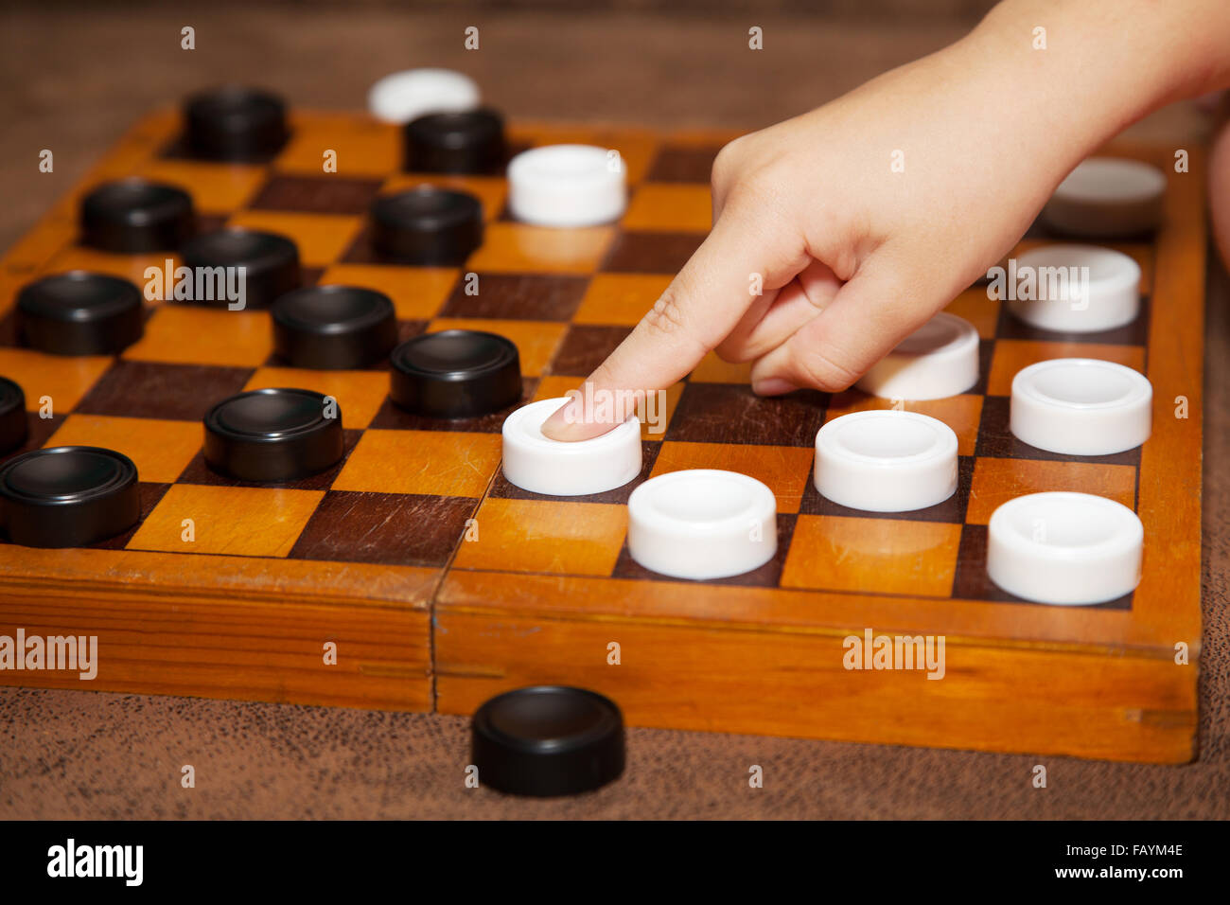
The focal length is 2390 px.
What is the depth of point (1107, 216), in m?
0.58
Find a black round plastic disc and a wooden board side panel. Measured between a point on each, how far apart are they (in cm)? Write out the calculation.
Black round plastic disc: pixel (548, 741), depth ~ 40.3 cm
Wooden board side panel: pixel (829, 691), depth ~ 42.0 cm
Offset in the image plane ~ 4.9 cm
Depth offset = 42.0 - 40.3 = 1.7 cm
Straight-line distance = sqrt(offset in the image plane**2 + depth offset**2) = sqrt(4.9**2 + 1.7**2) = 5.2 cm
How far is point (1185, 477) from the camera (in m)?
0.46
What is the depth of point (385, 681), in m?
0.43
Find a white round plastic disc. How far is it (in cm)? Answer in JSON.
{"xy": [1064, 548], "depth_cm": 41.8}
